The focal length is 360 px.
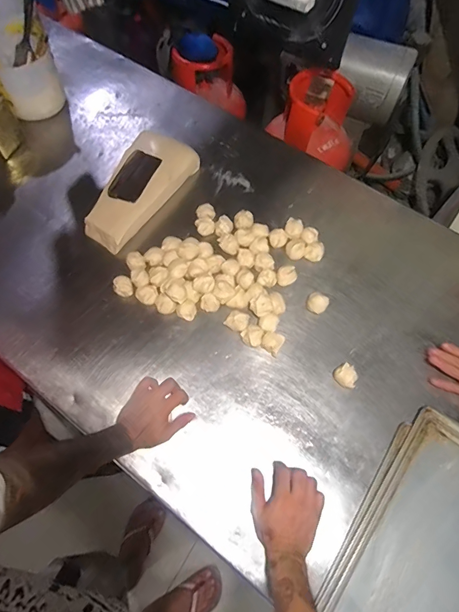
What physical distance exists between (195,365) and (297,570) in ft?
1.221

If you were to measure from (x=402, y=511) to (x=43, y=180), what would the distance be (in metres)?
1.045

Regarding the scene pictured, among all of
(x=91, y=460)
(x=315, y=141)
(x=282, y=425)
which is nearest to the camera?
(x=91, y=460)

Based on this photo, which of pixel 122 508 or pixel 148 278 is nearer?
pixel 148 278

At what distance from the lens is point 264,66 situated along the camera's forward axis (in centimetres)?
172.1

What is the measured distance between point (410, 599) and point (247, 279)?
0.600 metres

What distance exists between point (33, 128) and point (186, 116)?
0.415 metres

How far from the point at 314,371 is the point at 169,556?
97.6 cm

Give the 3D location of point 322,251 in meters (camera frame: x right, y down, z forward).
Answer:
(0.209, -0.122, 0.821)

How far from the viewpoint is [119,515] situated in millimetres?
1281

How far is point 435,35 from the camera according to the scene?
4.642 ft

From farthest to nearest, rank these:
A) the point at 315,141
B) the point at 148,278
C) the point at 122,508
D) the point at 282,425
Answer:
the point at 122,508 > the point at 315,141 > the point at 148,278 > the point at 282,425

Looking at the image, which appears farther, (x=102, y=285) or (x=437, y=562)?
(x=102, y=285)

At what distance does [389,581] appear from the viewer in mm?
565

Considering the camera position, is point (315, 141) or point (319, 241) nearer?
point (319, 241)

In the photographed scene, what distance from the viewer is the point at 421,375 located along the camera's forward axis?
28.59 inches

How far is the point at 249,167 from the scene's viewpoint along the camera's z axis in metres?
0.950

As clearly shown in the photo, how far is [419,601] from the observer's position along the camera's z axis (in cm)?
55.8

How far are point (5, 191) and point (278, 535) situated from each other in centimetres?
98.3

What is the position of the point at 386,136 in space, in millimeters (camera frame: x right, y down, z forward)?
(806, -871, 1892)

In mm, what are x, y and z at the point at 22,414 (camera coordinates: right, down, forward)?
(-509, 267, 891)

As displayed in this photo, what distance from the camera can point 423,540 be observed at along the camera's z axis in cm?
59.0

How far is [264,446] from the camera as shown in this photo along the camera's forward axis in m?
0.670
